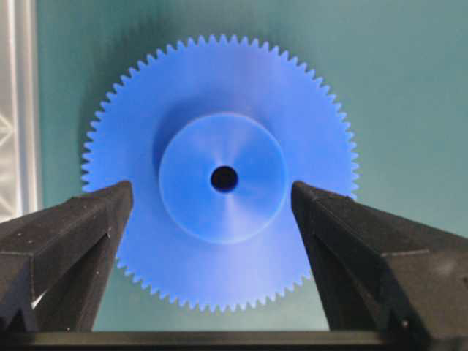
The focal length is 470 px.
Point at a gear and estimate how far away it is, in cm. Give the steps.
Position in the image: (220, 172)
Edges: (150, 289), (281, 54)
Apparent span = √((281 − 150)² + (289 − 54)²) = 269 px
Actual span ≈ 11.5 cm
Distance from the camera = focal length × actual span ÷ apparent span = 470 × 11.5 ÷ 269 = 20.1 cm
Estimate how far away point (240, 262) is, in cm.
20.0
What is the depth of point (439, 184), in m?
0.22
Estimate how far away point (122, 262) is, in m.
0.20
